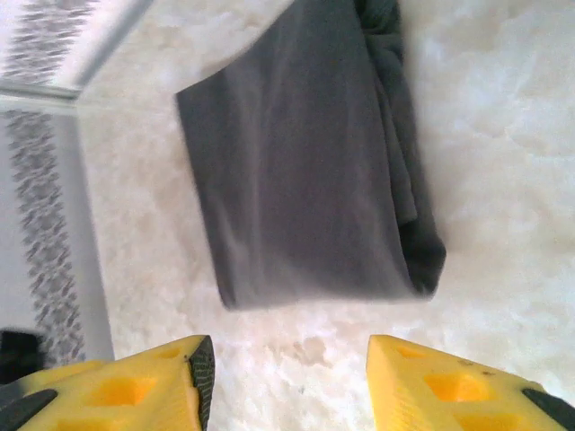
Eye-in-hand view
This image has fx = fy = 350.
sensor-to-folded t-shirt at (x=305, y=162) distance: 24.0 centimetres
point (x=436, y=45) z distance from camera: 22.0 centimetres
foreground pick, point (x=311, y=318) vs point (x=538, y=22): Point (x=538, y=22)
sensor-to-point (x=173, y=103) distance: 43.6 centimetres
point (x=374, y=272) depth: 20.7 centimetres
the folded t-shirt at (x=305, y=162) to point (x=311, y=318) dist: 14.8 centimetres
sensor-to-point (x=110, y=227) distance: 62.0 centimetres
